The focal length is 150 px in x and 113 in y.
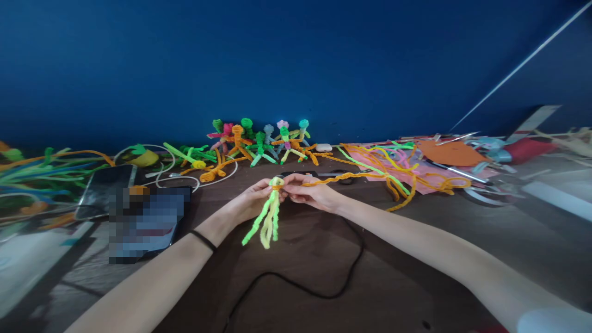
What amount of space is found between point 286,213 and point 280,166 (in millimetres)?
179

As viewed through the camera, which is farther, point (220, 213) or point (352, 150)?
point (352, 150)

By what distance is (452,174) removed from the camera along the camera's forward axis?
39.4 centimetres

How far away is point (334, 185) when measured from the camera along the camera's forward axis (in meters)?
0.36

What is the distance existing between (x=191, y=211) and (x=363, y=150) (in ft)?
1.64

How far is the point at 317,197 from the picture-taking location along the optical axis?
239 millimetres

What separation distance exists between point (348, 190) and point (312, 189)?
15.5cm

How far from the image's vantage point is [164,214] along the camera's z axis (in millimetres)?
285

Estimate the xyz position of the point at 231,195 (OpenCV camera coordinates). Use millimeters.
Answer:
(-131, 80, 329)

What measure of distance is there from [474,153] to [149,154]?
908 millimetres

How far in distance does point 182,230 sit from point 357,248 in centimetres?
29.3

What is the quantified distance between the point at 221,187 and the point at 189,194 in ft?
0.22

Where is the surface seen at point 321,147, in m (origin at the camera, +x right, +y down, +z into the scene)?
(0.100, -0.087, 0.476)

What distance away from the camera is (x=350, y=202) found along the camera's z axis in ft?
0.80

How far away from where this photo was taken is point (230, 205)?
249mm

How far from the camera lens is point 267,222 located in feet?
0.69

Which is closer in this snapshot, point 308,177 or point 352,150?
point 308,177

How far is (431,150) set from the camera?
0.47 metres

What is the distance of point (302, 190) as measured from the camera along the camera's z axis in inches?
9.57

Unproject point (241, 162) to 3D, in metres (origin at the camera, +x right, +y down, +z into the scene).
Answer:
(-0.141, -0.021, 0.422)
